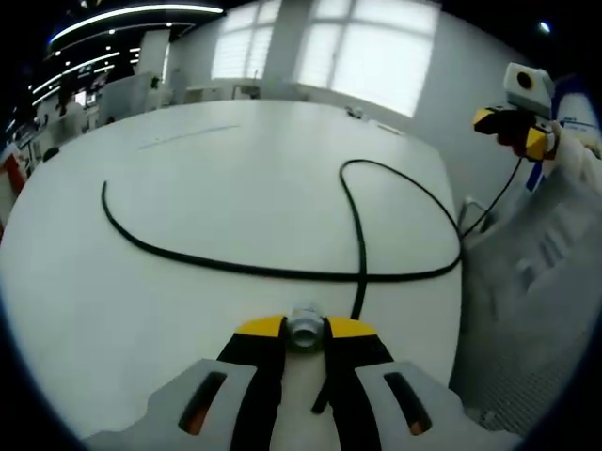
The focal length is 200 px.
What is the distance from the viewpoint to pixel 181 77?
312.9 cm

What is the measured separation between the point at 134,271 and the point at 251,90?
2981 millimetres

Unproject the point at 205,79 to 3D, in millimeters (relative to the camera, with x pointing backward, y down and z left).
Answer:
(-2863, -3019, 2008)

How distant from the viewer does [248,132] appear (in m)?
0.425

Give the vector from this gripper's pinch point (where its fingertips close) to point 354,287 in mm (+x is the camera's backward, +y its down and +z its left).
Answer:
(-42, -8, -39)

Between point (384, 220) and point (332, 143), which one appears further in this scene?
point (332, 143)

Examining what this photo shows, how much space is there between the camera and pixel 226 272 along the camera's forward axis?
14.3cm

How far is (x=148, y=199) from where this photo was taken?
18.1cm

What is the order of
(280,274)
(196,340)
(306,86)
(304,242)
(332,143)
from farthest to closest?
(306,86)
(332,143)
(304,242)
(280,274)
(196,340)

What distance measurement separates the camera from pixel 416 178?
0.437m

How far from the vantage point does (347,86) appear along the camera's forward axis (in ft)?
6.249

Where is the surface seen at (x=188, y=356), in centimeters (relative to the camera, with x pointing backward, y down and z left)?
(-8.7, 7.9, 7.0)

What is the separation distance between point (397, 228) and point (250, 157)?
0.252 meters

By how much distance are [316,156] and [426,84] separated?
7.019 ft

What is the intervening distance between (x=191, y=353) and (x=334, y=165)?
1.161 ft

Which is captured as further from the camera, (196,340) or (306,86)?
(306,86)

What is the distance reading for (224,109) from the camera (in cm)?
66.3

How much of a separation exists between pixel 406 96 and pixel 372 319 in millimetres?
2355

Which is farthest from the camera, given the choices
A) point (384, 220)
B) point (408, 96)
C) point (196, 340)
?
point (408, 96)

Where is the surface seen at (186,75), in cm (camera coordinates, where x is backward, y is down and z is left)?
(-302.3, -354.5, 273.9)

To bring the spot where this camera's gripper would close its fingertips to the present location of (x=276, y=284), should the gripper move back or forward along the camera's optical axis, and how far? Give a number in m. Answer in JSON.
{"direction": "forward", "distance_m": 0.030}

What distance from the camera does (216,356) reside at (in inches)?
3.67

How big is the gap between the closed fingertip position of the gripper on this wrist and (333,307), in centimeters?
3.0

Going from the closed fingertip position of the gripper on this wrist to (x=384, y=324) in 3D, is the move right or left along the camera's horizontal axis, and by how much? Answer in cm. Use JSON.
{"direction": "right", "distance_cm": 5.9}

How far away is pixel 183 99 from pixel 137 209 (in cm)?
302.7

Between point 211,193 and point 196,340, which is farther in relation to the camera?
point 211,193

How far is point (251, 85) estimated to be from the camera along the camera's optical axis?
250.2 centimetres
